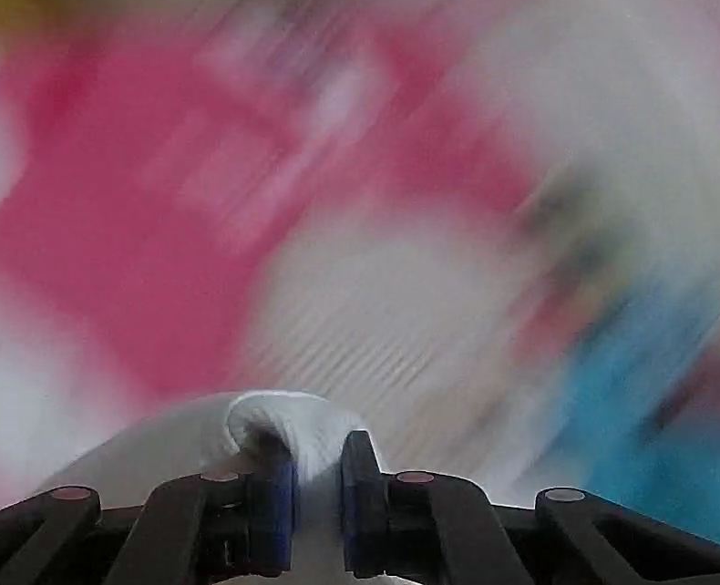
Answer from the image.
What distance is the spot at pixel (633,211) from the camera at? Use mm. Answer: About 1269 mm.
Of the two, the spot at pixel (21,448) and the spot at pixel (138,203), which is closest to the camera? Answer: The spot at pixel (21,448).
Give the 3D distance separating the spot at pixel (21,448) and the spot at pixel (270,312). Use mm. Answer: About 269 mm.
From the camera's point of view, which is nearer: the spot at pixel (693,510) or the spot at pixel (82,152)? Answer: The spot at pixel (82,152).
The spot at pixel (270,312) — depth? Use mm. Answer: About 599 mm.
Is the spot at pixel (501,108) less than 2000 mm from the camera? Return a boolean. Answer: True
